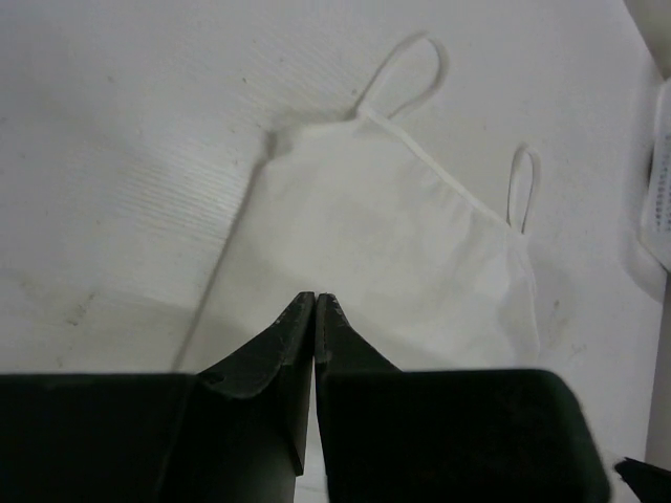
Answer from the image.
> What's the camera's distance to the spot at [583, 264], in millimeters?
487 mm.
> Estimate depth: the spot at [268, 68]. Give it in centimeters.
23.2 cm.
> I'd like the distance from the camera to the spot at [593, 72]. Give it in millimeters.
489 mm.
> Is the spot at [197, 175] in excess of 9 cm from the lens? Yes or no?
Yes.
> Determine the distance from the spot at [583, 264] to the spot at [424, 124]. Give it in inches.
12.3 in.
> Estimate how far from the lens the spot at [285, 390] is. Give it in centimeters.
7.1 cm.
